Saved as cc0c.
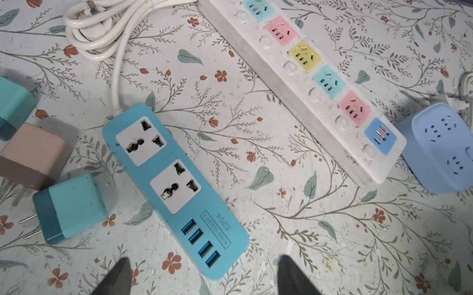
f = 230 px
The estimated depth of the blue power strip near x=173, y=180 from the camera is 20.4 cm.
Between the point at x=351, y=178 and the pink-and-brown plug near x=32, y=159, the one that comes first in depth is the pink-and-brown plug near x=32, y=159.
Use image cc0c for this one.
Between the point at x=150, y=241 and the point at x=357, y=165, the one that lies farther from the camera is the point at x=357, y=165.
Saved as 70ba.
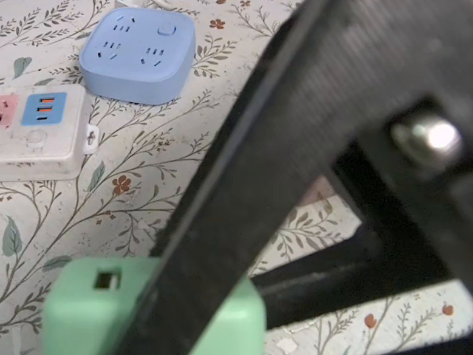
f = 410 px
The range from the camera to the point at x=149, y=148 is 33.4 cm.
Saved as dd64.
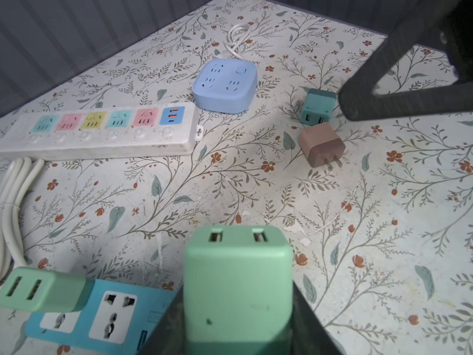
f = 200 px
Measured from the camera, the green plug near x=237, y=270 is 7.0 cm away.
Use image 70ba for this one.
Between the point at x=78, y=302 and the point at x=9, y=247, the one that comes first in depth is the point at x=78, y=302.
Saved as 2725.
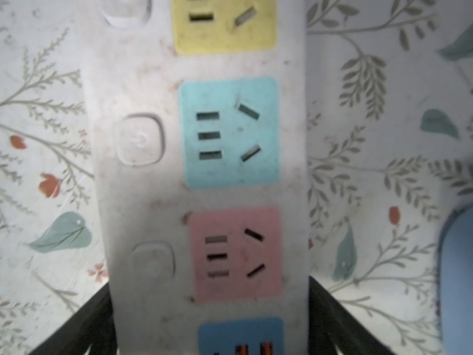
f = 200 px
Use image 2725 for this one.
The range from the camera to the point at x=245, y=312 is 8.0 cm.
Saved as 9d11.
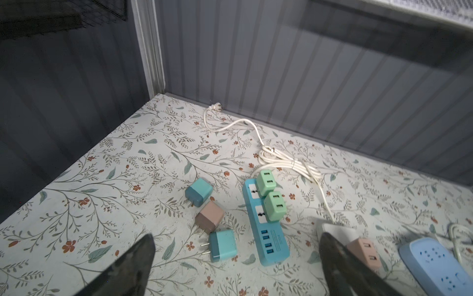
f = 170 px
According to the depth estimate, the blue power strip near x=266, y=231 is 31.8 cm from the camera.
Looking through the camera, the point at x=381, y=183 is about 49.8 cm away.
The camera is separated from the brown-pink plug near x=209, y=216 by 32.0 cm.
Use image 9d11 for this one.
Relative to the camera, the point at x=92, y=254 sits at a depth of 27.3 cm.
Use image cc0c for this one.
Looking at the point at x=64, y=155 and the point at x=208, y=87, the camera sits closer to the point at x=64, y=155.
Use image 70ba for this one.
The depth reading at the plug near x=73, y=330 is 6.7 cm.
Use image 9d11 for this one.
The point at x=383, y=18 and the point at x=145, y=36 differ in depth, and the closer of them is the point at x=383, y=18.
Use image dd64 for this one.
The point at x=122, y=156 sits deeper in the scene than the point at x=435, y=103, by 22.1 cm.
